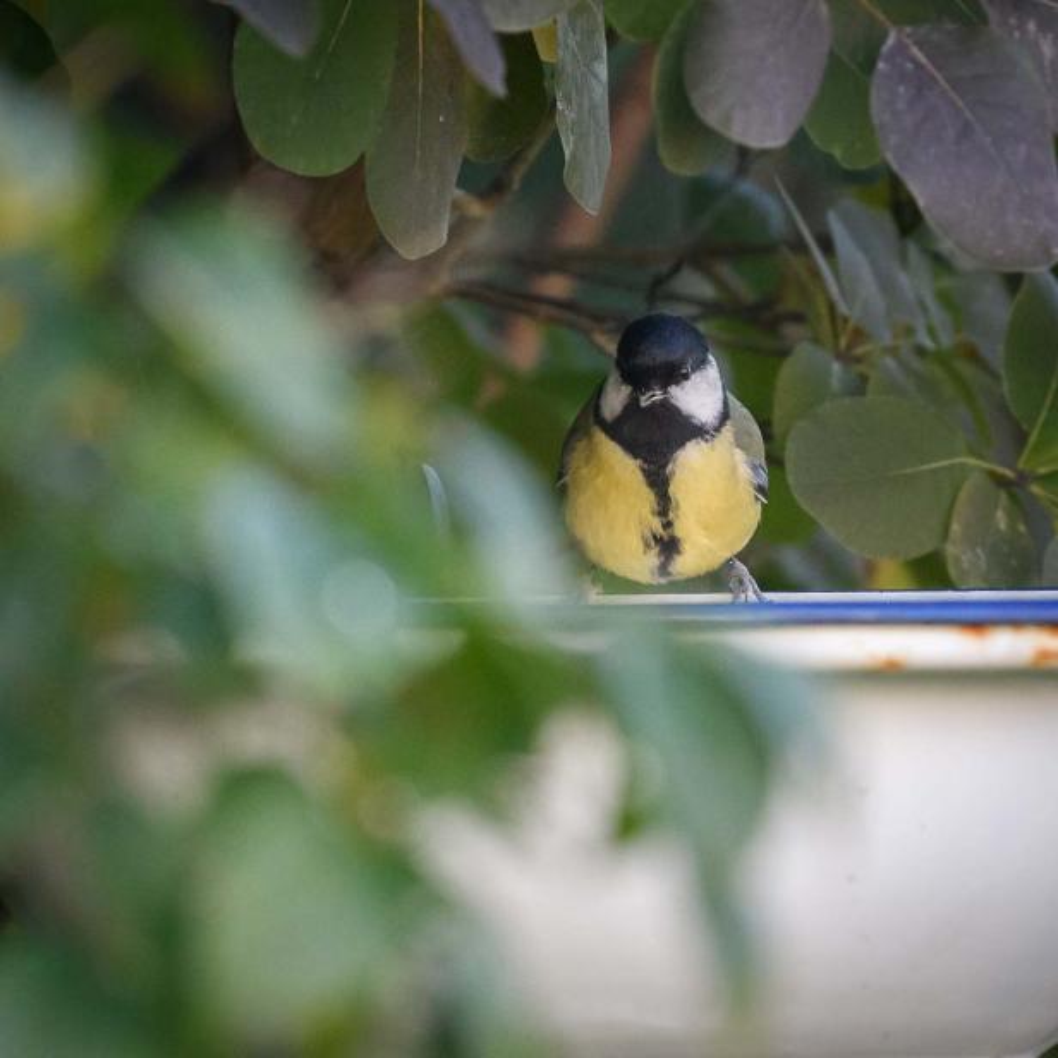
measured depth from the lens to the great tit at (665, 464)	89.9 centimetres
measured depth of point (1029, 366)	71.6 centimetres
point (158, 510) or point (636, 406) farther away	point (636, 406)
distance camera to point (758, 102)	60.3 centimetres
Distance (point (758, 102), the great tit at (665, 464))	30.4 centimetres
